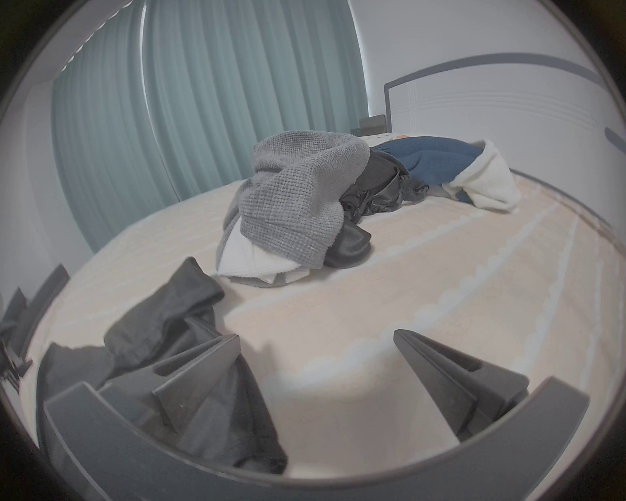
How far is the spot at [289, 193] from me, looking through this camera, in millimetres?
I'd estimate 128 mm.
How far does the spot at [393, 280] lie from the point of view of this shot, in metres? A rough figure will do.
I'd say 0.14 m.
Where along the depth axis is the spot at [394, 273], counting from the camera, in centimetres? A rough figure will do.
Its depth is about 14 cm.
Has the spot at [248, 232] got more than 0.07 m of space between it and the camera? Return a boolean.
true
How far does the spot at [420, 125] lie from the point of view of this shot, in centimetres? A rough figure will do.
66 cm from the camera.
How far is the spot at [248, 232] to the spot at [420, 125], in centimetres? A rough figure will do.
That's roughly 103 cm.
